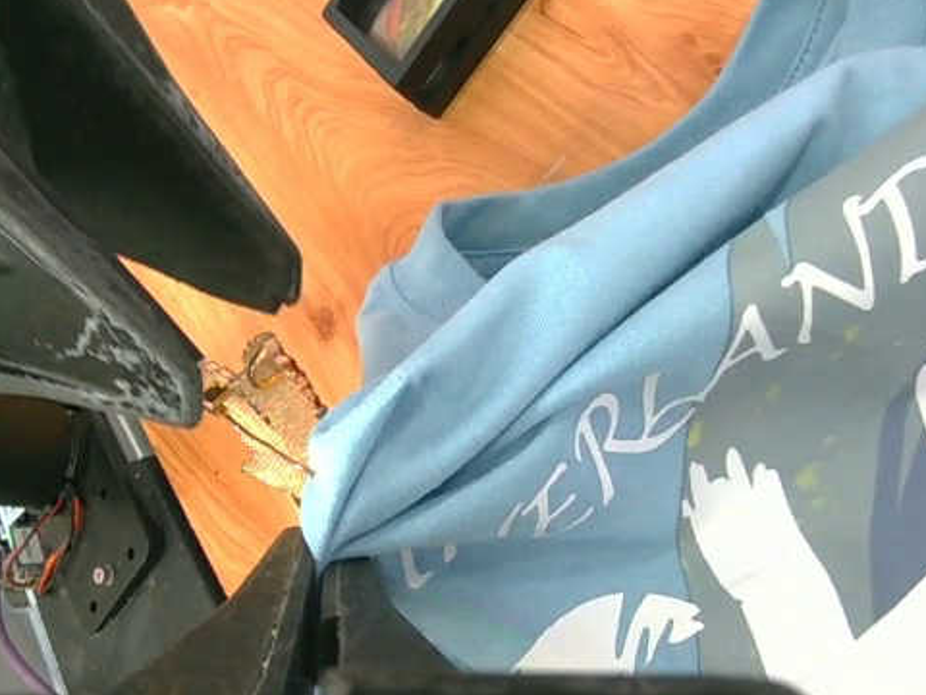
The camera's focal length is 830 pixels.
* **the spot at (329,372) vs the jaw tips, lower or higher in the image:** higher
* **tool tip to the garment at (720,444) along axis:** 0.033 m
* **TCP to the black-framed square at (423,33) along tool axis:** 0.220 m
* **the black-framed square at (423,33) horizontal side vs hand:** right
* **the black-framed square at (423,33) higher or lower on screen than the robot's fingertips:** higher
